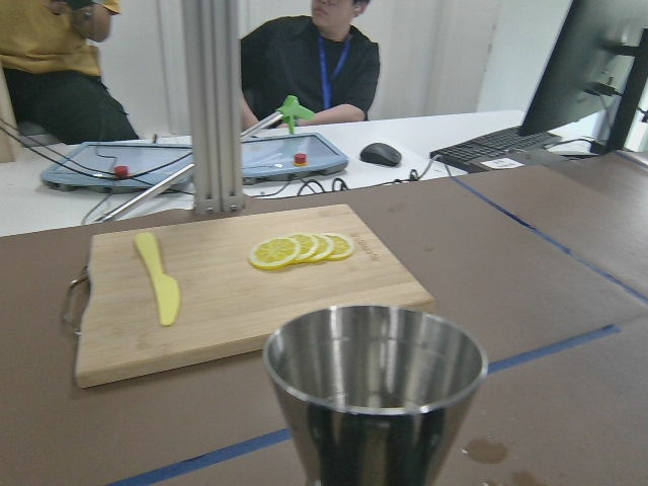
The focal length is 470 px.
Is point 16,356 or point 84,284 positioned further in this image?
point 84,284

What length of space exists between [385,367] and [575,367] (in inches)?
14.20

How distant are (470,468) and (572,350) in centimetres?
18.2

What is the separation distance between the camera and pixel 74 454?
1.087 feet

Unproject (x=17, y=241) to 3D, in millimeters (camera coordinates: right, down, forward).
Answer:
(-377, -5, 576)

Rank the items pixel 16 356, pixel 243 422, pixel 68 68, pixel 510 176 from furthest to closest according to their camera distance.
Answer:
1. pixel 68 68
2. pixel 510 176
3. pixel 16 356
4. pixel 243 422

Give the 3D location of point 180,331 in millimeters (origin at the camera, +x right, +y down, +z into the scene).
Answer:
(-128, 77, 421)

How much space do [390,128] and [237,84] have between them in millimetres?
910

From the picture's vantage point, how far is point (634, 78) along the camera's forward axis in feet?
3.205

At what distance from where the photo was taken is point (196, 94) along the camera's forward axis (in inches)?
22.33

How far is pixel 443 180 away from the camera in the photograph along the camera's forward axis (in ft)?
2.629

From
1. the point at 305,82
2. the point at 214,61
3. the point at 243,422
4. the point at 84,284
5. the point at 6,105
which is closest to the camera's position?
the point at 243,422

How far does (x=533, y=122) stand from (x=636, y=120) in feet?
0.954

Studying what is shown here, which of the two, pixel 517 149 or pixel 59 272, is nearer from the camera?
pixel 59 272

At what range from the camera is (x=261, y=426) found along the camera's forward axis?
0.357 metres

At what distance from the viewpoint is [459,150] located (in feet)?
3.969

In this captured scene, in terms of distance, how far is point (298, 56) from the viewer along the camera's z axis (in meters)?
1.629

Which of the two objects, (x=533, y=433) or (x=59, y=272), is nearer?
(x=533, y=433)

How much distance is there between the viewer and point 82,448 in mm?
335

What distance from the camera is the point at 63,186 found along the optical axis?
948 mm

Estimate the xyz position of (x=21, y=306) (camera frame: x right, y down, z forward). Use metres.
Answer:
(-0.303, 0.061, 0.470)

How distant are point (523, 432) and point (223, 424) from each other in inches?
9.08

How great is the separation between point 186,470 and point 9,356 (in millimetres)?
207
